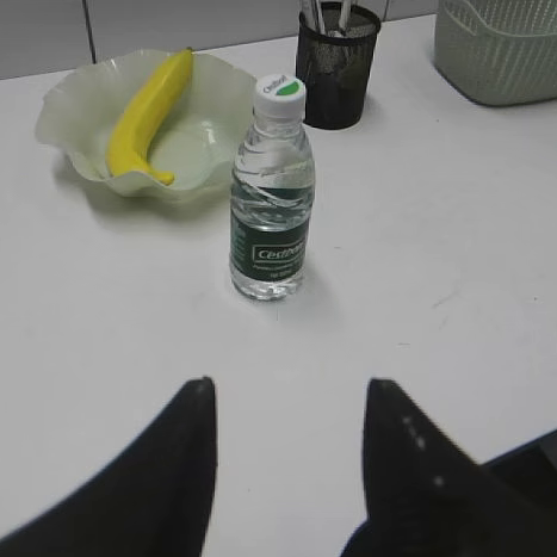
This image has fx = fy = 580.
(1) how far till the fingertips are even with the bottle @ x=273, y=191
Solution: Looking down the gripper's axis, the fingertips are behind the bottle @ x=273, y=191 by 26.7 cm.
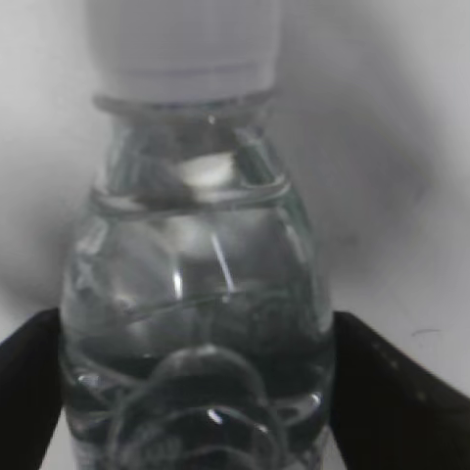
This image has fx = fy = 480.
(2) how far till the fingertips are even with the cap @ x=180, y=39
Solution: Looking down the gripper's axis, the fingertips are behind the cap @ x=180, y=39 by 1.7 cm.
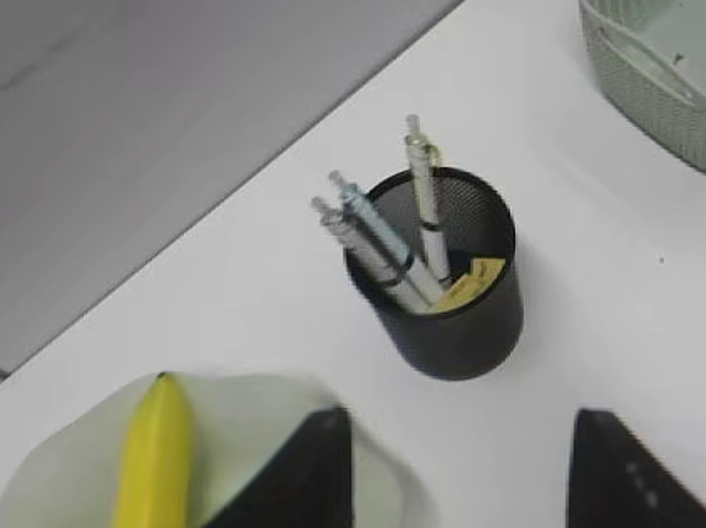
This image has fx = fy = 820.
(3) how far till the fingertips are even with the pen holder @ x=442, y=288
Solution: Looking down the gripper's axis, the fingertips are behind the pen holder @ x=442, y=288 by 27.8 cm.
